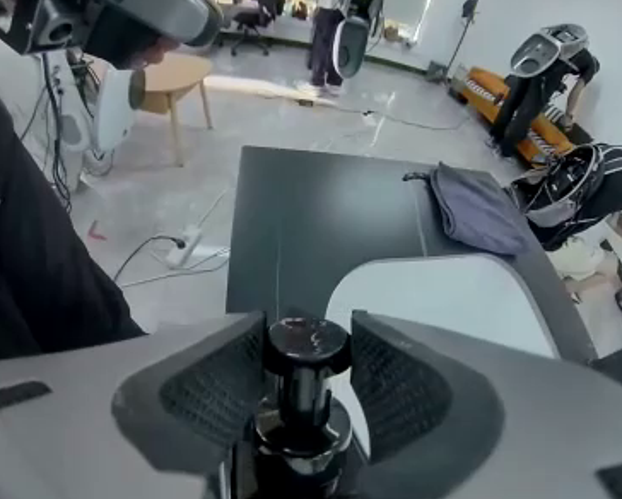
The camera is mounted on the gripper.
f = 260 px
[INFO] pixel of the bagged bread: can't see any bagged bread
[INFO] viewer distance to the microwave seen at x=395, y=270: can't see any microwave
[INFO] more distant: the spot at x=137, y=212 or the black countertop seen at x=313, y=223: the spot at x=137, y=212
